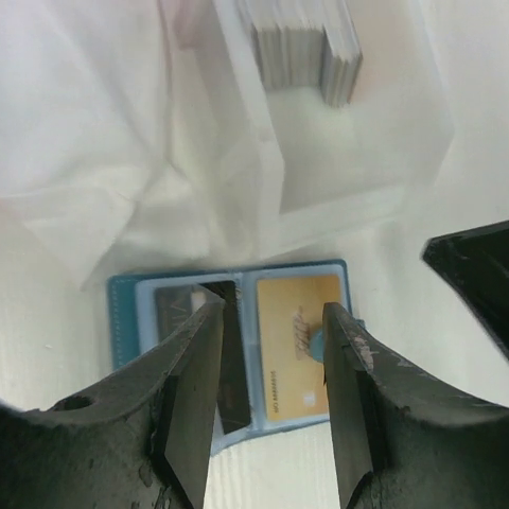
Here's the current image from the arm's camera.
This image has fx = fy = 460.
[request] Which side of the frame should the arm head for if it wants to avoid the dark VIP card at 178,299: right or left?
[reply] right
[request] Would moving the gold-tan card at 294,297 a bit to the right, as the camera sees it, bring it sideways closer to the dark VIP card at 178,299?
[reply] no
